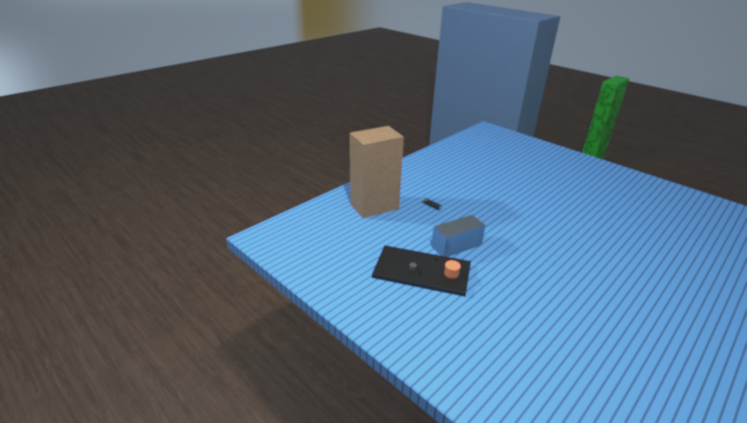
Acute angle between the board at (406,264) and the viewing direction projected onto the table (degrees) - 75 degrees
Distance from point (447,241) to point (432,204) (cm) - 19.4 cm
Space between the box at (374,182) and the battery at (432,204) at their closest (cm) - 6.3 cm
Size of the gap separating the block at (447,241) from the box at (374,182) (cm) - 15.9 cm
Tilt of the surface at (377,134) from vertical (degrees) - 90 degrees
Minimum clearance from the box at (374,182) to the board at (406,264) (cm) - 12.3 cm
